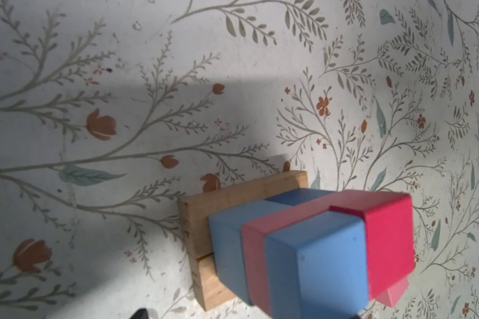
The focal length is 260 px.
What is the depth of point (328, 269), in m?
0.074
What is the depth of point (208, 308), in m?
0.122
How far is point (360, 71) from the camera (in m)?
0.197
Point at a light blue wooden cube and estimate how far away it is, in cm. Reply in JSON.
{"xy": [315, 251], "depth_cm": 7.1}
